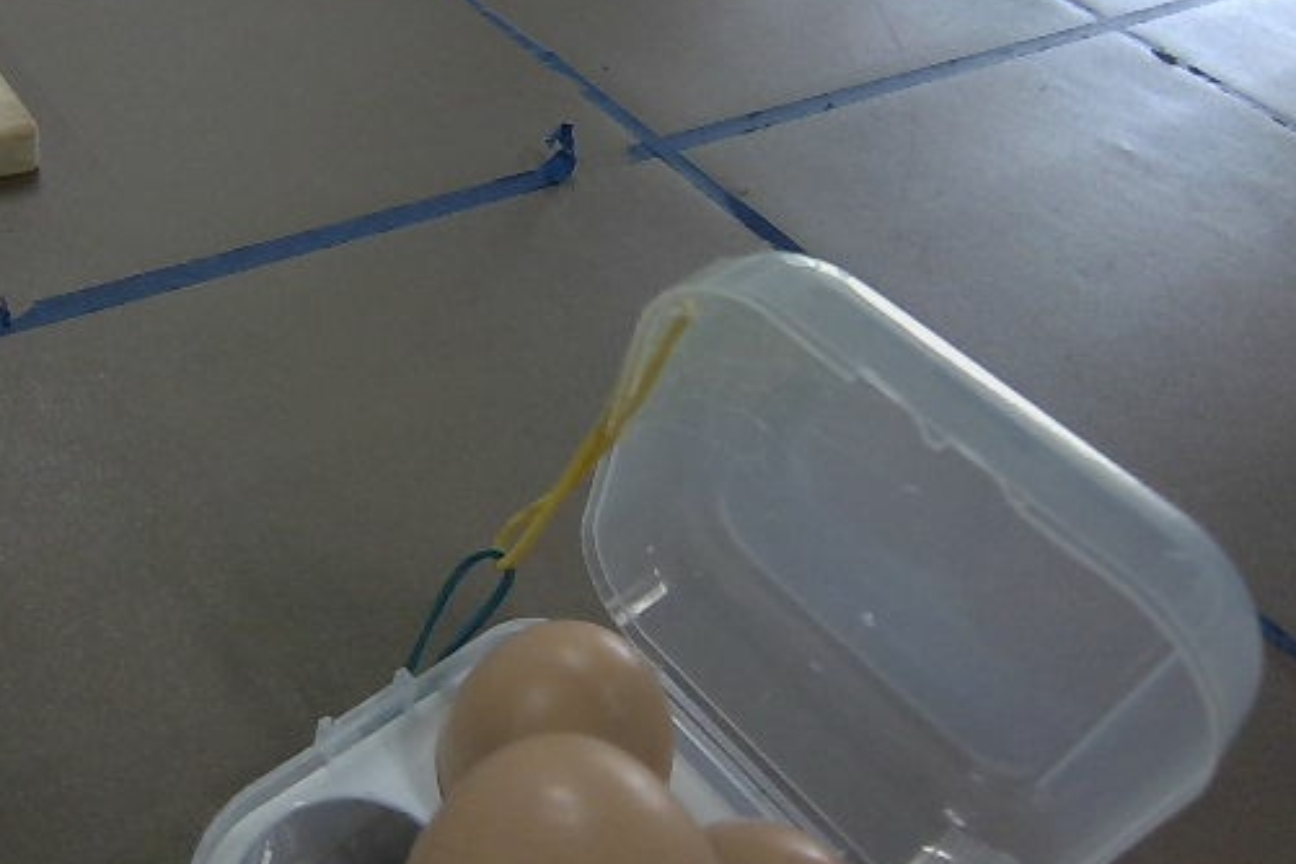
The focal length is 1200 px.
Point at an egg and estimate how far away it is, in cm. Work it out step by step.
Pixel: (570, 676)
Edges: (452, 708), (664, 696)
Apparent size = sqrt((664 - 452)^2 + (708 - 696)^2) = 212 px
True size: about 4.0 cm
Distance = focal length * true size / apparent size = 1200 * 4.0 / 212 = 22.6 cm
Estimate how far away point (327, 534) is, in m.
0.301
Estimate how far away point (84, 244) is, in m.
0.364
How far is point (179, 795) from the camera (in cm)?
24.2
